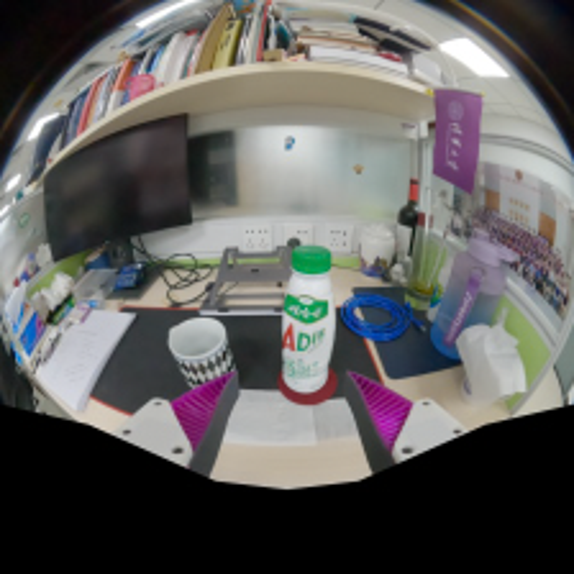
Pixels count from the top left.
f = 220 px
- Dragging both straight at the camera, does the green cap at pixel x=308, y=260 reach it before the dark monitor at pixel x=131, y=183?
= yes
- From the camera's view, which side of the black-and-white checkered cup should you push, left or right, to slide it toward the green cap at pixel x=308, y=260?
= left
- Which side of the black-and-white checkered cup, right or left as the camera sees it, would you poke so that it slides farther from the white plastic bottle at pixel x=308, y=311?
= right
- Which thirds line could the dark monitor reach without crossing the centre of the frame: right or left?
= left
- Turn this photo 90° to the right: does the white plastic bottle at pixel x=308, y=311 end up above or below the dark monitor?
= below
